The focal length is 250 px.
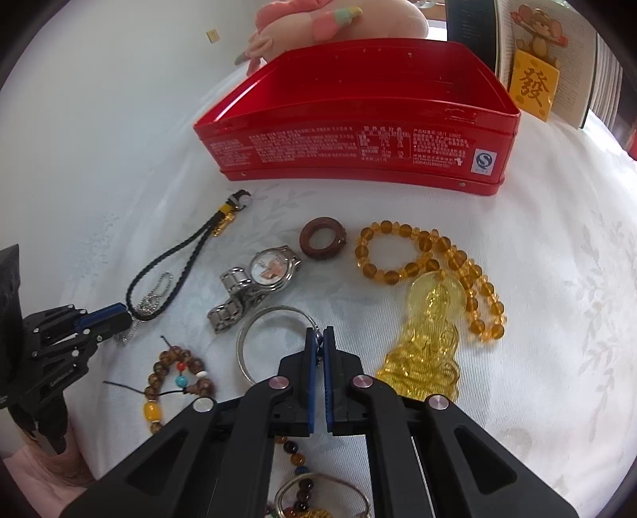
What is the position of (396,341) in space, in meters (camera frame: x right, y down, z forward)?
(0.040, 0.036, 0.118)

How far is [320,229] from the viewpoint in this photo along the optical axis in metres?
0.161

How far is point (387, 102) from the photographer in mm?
110

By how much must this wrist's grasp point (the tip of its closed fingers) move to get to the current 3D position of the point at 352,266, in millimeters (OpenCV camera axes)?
(19, -39, 15)

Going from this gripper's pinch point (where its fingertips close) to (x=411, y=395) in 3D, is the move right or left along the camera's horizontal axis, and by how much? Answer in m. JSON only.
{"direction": "right", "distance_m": 0.045}

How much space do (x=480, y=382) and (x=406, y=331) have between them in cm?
5.0

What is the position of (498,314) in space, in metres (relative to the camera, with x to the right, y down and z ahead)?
(0.097, 0.023, 0.104)

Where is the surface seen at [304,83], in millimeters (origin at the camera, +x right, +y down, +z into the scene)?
(-20, -291, 294)

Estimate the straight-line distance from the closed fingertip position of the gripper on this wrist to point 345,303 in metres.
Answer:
0.024

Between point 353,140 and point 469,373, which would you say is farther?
point 353,140

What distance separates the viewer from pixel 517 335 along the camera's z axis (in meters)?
0.097

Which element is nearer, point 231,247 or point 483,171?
point 483,171

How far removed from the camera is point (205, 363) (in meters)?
0.139

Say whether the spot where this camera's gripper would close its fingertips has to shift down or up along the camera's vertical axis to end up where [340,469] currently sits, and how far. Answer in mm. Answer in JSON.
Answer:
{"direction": "down", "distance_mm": 64}

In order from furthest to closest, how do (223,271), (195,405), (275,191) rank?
(275,191), (223,271), (195,405)

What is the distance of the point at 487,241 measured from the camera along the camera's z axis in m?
0.126

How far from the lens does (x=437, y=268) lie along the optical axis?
0.126m

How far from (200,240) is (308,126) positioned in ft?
0.408

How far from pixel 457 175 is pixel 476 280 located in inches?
2.86

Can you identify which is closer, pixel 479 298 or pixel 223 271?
pixel 479 298

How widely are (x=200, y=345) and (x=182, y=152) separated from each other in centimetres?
31.6

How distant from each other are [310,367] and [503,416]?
0.343ft

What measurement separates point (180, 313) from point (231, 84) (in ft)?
1.890

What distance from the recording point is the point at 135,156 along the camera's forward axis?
0.436 metres

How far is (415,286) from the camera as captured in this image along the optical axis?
0.417ft

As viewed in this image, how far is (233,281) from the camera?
134 millimetres

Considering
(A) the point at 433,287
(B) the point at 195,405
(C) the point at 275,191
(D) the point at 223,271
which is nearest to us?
(B) the point at 195,405
